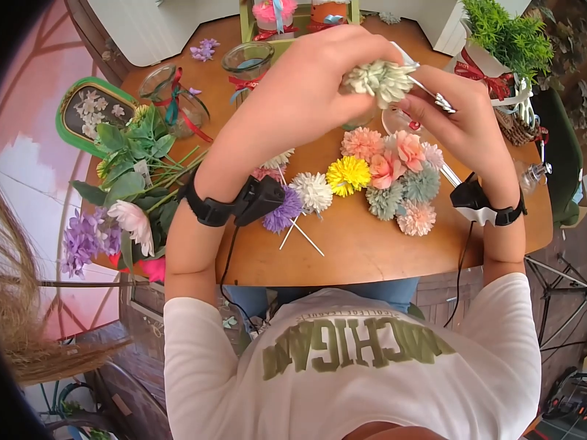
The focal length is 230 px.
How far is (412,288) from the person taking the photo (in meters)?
0.535

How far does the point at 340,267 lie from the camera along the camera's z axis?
1.073 ft

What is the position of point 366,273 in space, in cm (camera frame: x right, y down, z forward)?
(11.0, 8.2, 32.1)

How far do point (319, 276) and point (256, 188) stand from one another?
174 mm

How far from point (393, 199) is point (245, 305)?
0.473 meters

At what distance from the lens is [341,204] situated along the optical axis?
33.2 cm

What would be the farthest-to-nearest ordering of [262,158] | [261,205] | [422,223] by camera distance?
[422,223], [261,205], [262,158]

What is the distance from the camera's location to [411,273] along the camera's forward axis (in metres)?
0.318

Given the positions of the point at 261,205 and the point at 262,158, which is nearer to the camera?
the point at 262,158

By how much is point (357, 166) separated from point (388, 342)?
0.760ft

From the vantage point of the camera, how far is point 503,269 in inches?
9.42

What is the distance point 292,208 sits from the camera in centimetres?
29.8

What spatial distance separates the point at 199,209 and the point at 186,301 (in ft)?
0.349

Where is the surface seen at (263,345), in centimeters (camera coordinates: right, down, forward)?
(-4.3, 16.2, 25.8)

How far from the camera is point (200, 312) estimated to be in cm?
22.3

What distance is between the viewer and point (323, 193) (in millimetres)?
312

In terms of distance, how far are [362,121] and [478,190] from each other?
21.2cm

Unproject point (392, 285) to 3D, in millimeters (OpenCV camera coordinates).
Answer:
(240, 164, 499)

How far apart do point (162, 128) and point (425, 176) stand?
489 mm

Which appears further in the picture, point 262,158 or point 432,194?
point 432,194

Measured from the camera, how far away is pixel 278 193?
22.4 cm

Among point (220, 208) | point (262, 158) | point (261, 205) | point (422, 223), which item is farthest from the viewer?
point (422, 223)
